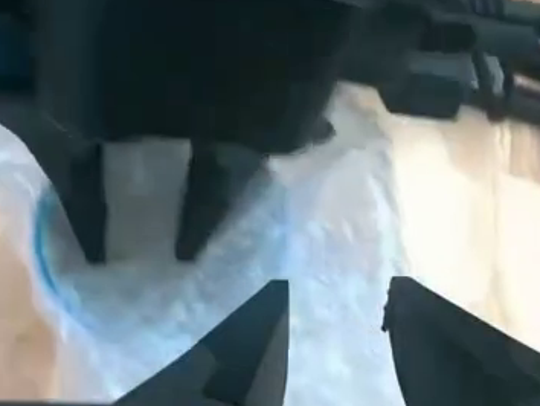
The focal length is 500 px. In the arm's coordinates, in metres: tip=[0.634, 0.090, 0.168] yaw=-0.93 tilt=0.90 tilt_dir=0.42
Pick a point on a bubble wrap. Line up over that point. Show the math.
Bubble wrap: pixel (130, 309)
Spot straight below the gripper: (225, 405)
Offset right in the picture ≈ -0.051 m
Offset up in the picture ≈ 0.030 m
Picture right, in the arm's axes = (cos(yaw), sin(yaw)) = (cos(-0.93), sin(-0.93)) = (0.598, -0.802)
Picture up, in the arm's axes = (-sin(yaw), cos(yaw)) = (0.802, 0.598)
Move = offset right × picture right + offset up × picture up = -0.051 × (0.598, -0.802) + 0.030 × (0.802, 0.598) = (-0.006, 0.059) m
Target = tip + move = (0.634, 0.090) + (-0.006, 0.059) = (0.628, 0.149) m
Distance to move = √((-0.006)² + 0.059²) = 0.059 m
Lined up before the move (within 0.02 m)? 0.059 ≥ 0.02, so no
